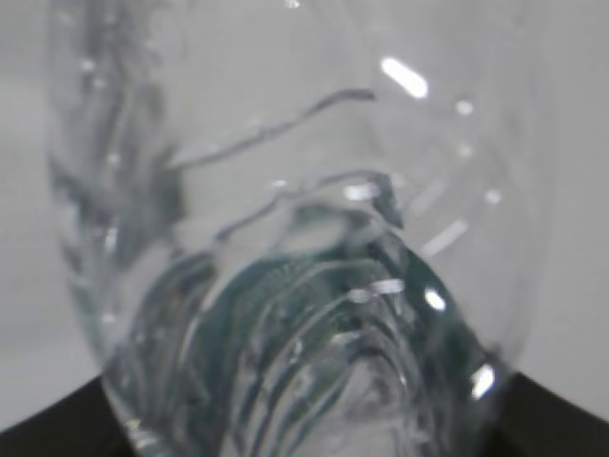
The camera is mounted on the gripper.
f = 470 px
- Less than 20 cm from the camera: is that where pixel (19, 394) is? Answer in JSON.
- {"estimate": false}
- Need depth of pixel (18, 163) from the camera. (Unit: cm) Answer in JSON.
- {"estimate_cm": 27.6}
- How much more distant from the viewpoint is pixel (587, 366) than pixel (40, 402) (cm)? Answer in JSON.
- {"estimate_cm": 10.1}
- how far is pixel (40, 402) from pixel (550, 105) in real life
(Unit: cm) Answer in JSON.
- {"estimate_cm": 45.6}
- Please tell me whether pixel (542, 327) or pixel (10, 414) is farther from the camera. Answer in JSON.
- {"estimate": "pixel (542, 327)"}
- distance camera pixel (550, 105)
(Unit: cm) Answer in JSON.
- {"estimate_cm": 41.8}
